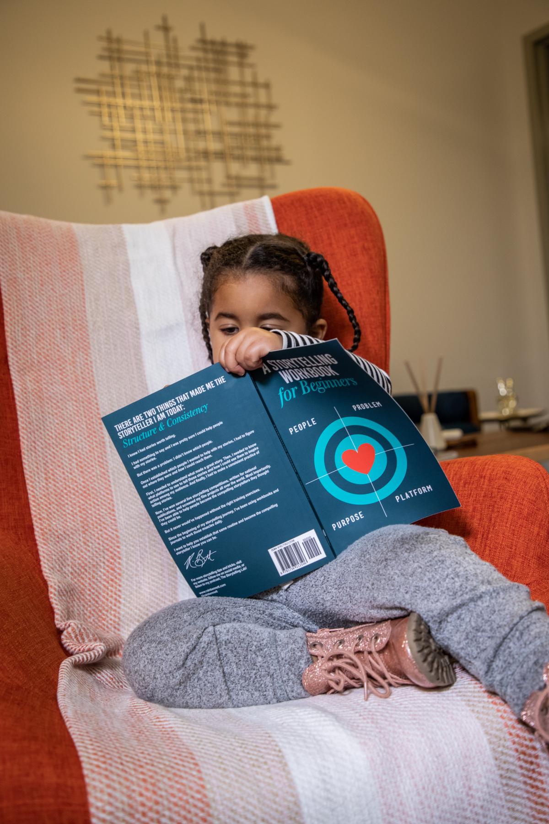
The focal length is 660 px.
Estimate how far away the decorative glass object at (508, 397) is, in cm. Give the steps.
Edge pixels: (506, 378), (508, 417)
Actual size: about 13.8 cm
Apparent size = sqrt((508 - 506)^2 + (417 - 378)^2) = 39 px
Depth = focal length * actual size / apparent size = 660 * 13.8 / 39 = 233.5 cm
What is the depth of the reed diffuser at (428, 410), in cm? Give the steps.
Edge pixels: (438, 359), (446, 446)
Actual size: about 23.6 cm
Apparent size = sqrt((446 - 438)^2 + (446 - 359)^2) = 87 px
Depth = focal length * actual size / apparent size = 660 * 23.6 / 87 = 179.0 cm
